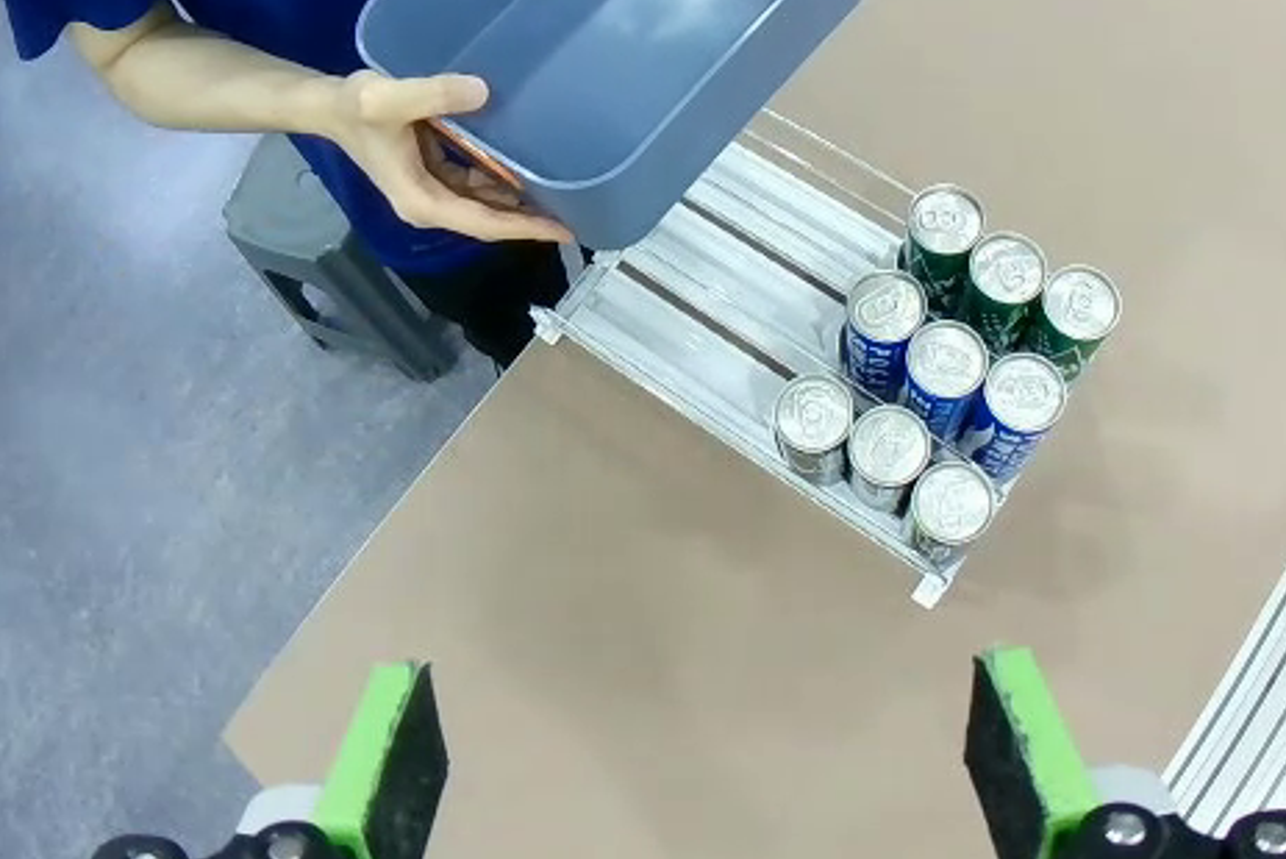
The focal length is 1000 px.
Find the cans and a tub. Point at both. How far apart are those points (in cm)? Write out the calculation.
Cans: at (945, 371), depth ≈ 60.9 cm
Tub: at (623, 1), depth ≈ 62.3 cm
Offset in the image plane ≈ 31.4 cm
Depth offset = 62.3 − 60.9 = 1.4 cm
Distance = √(offset in the image plane² + depth offset²) = √(31.4² + 1.4²) = 31.4 cm
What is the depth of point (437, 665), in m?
0.73
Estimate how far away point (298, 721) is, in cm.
72.6
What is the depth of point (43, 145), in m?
2.15
